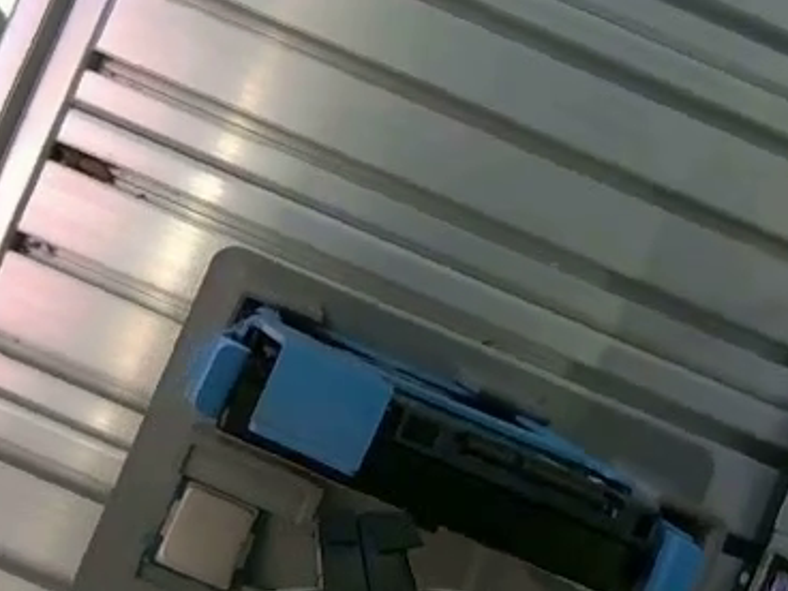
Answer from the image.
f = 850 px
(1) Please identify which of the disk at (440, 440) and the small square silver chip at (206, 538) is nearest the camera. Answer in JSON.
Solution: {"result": "disk"}
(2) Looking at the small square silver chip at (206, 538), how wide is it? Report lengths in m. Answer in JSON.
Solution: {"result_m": 0.033}
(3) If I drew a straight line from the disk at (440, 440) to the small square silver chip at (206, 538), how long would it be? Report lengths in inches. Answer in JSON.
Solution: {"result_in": 6.5}
